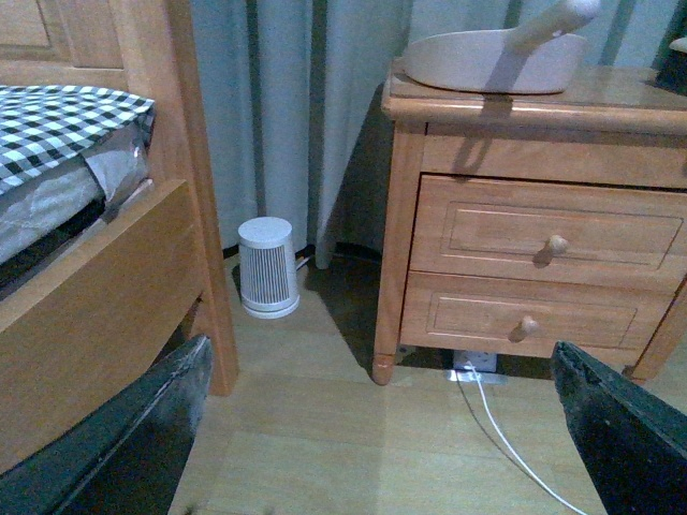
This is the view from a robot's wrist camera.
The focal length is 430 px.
> Work out how far the surface at (345, 202) is from the black-and-white checked cover at (59, 122). In m, please. Just the number.
0.638
> Could you estimate how far the black-and-white checked cover at (59, 122) is from the camera? In m, please. Just the number.
0.369
> Does the surface at (597, 285) lie farther from the camera than the surface at (448, 397)? Return a boolean.
False
> How far back from the lens is the surface at (467, 324)? In m, please. Just the number.
0.667
> How far is the surface at (145, 412) from where the picture was taken? In m, please. Just the number.
0.074
> Can you tell how far the surface at (345, 202) is from the camera? In m, please. Just the number.
0.956
> How far is the surface at (493, 384) from where the picture was taken? In m, please. Just the number.
0.765
